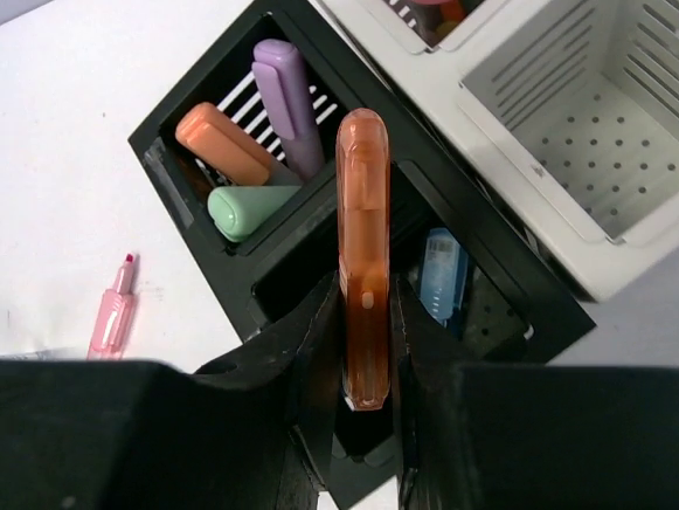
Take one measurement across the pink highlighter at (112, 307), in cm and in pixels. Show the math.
Real size: about 2.7 cm
Edge pixels: (101, 304), (133, 313)
Size in pixels = sqrt((133 - 101)^2 + (313 - 304)^2) = 33 px
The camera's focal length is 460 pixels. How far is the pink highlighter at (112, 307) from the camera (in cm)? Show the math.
Depth = focal length * real size / size in pixels = 460 * 2.7 / 33 = 37.6 cm
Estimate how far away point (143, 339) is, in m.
0.36
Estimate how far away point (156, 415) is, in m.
0.03
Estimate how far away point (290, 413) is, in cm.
6.4
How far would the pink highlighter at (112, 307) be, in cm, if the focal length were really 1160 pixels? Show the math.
Depth = focal length * real size / size in pixels = 1160 * 2.7 / 33 = 94.9 cm
